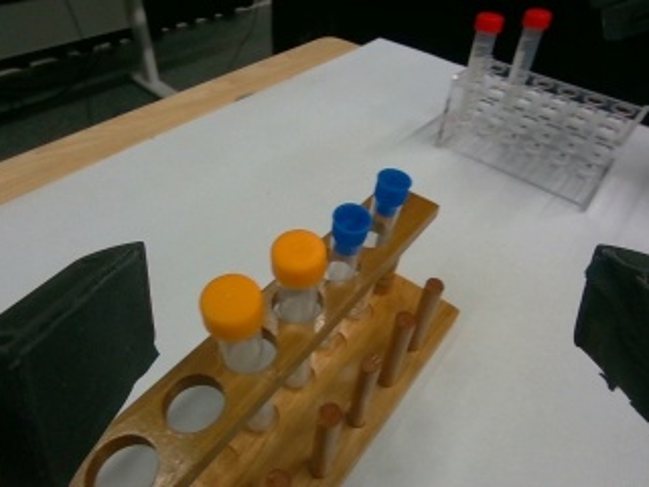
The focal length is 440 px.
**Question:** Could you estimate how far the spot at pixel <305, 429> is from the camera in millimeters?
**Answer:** About 225mm

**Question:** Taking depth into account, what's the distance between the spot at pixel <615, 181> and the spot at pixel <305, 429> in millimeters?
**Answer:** About 391mm

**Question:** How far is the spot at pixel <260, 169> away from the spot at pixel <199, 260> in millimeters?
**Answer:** About 123mm

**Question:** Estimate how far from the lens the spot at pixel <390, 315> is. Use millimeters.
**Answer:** About 281mm

